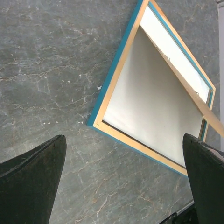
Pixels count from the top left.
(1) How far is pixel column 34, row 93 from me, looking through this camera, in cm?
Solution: The depth is 31.3 cm.
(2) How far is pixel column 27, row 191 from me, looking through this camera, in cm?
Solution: The depth is 9.2 cm.
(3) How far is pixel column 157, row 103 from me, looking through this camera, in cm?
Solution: The depth is 50.9 cm.
